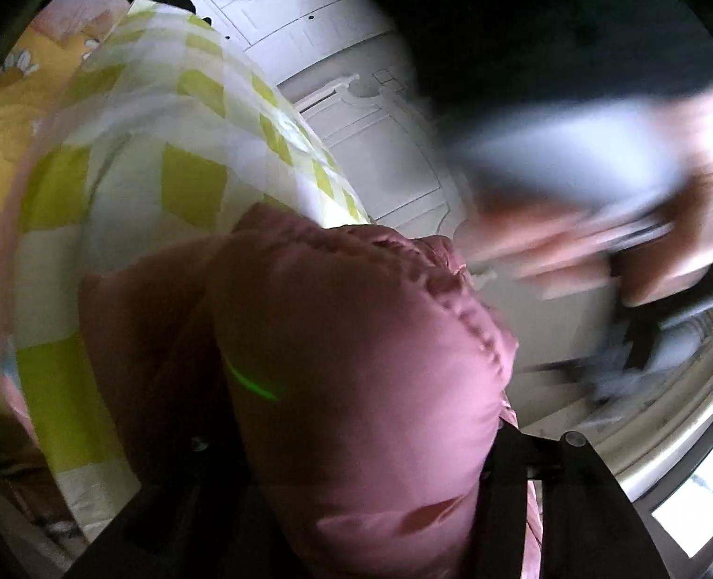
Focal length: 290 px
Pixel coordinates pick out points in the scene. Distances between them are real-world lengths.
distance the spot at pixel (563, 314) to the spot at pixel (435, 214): 81.2 cm
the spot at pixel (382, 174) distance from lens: 150.3 cm
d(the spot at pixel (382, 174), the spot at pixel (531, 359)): 121.7 cm
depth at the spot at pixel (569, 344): 112.5 cm
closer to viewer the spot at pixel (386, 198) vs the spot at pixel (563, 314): the spot at pixel (563, 314)
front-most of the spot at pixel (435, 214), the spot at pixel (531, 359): the spot at pixel (531, 359)
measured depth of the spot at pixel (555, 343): 116.0 cm
